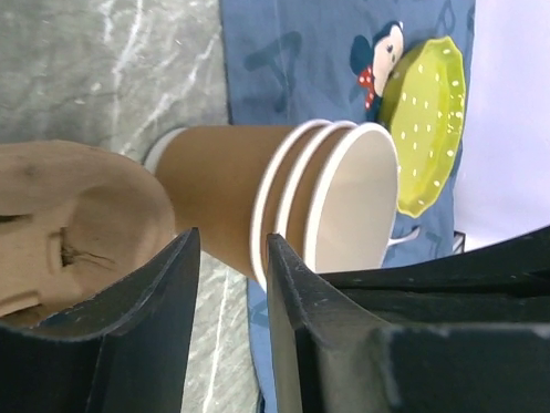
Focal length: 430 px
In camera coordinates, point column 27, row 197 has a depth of 131 millimeters.
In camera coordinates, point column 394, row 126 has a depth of 436 millimeters.
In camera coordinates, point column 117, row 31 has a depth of 210 millimeters.
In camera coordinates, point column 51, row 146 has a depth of 140 millimeters.
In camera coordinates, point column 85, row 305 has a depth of 82 millimeters.
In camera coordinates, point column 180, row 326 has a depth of 108 millimeters.
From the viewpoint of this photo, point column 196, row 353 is 315 millimeters away.
